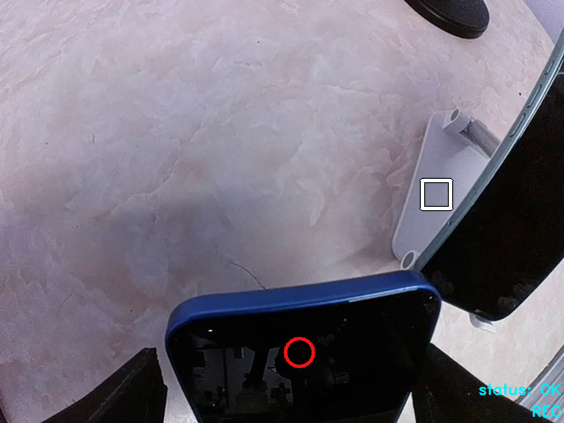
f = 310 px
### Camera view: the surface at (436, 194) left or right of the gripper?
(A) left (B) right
B

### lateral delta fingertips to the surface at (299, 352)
right by 3 millimetres

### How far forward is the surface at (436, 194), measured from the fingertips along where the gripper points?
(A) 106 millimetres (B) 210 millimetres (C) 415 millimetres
A

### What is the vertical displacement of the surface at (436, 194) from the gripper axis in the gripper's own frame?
up by 17 millimetres

